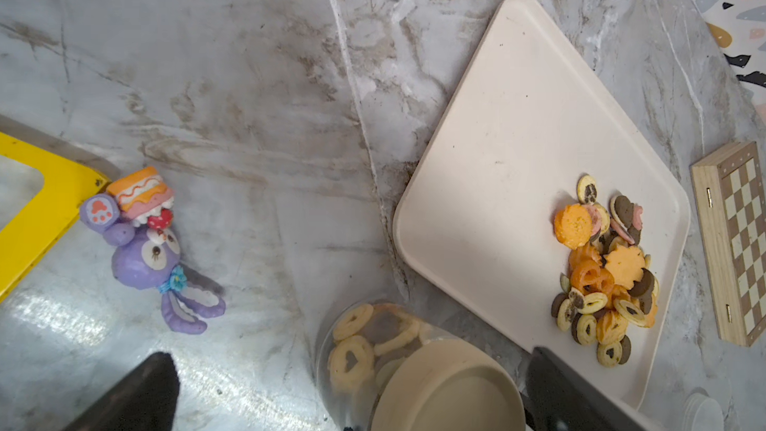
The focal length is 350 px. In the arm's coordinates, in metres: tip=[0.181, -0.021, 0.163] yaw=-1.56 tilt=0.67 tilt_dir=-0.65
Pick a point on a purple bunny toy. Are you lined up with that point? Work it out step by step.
Purple bunny toy: pixel (147, 265)
Where the gripper would land if lowered vertically: (251, 260)
Error right in the picture ≈ -0.057 m
Error up in the picture ≈ 0.008 m
Picture right, in the arm's axes = (cos(yaw), sin(yaw)) = (cos(-1.56), sin(-1.56)) = (0.011, -1.000)
Picture up, in the arm's axes = (-sin(yaw), cos(yaw)) = (1.000, 0.011)
Move = error right * picture right + error up * picture up = -0.057 * (0.011, -1.000) + 0.008 * (1.000, 0.011) = (0.007, 0.057) m
Goal = tip + move = (0.181, -0.021) + (0.007, 0.057) = (0.188, 0.036) m
Length of the move = sqrt(0.007^2 + 0.057^2) = 0.057 m
Lined up (within 0.02 m)? 0.057 >= 0.02, so no
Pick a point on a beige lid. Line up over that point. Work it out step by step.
Beige lid: pixel (448, 418)
Where the gripper would land if lowered vertically: (251, 260)
Error right in the picture ≈ 0.069 m
Error up in the picture ≈ -0.055 m
Picture right, in the arm's axes = (cos(yaw), sin(yaw)) = (cos(-1.56), sin(-1.56)) = (0.011, -1.000)
Picture up, in the arm's axes = (-sin(yaw), cos(yaw)) = (1.000, 0.011)
Move = error right * picture right + error up * picture up = 0.069 * (0.011, -1.000) + (-0.055) * (1.000, 0.011) = (-0.054, -0.070) m
Goal = tip + move = (0.181, -0.021) + (-0.054, -0.070) = (0.127, -0.091) m
Length of the move = sqrt((-0.054)^2 + (-0.070)^2) = 0.088 m
Lined up to begin with (within 0.02 m)? 0.088 >= 0.02, so no
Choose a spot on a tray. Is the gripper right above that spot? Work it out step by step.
Tray: pixel (535, 125)
Where the gripper would land if lowered vertically: (251, 260)
Error right in the picture ≈ 0.266 m
Error up in the picture ≈ 0.099 m
Picture right, in the arm's axes = (cos(yaw), sin(yaw)) = (cos(-1.56), sin(-1.56)) = (0.011, -1.000)
Picture up, in the arm's axes = (-sin(yaw), cos(yaw)) = (1.000, 0.011)
Move = error right * picture right + error up * picture up = 0.266 * (0.011, -1.000) + 0.099 * (1.000, 0.011) = (0.102, -0.265) m
Goal = tip + move = (0.181, -0.021) + (0.102, -0.265) = (0.283, -0.286) m
Length of the move = sqrt(0.102^2 + (-0.265)^2) = 0.284 m
Lined up (within 0.02 m)? 0.284 >= 0.02, so no
